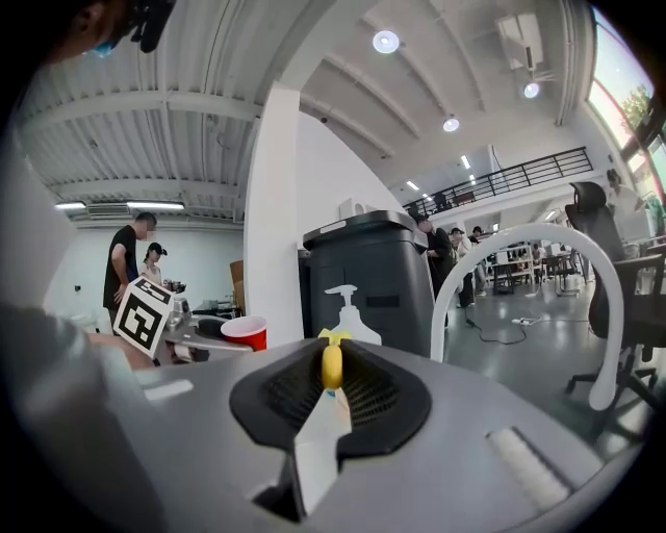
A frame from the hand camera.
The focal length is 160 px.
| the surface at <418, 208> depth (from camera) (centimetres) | 546 |
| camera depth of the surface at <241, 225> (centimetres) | 335 |
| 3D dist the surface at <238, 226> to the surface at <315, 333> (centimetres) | 359 |
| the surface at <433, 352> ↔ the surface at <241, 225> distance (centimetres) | 409 |
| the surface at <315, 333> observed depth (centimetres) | 74 |
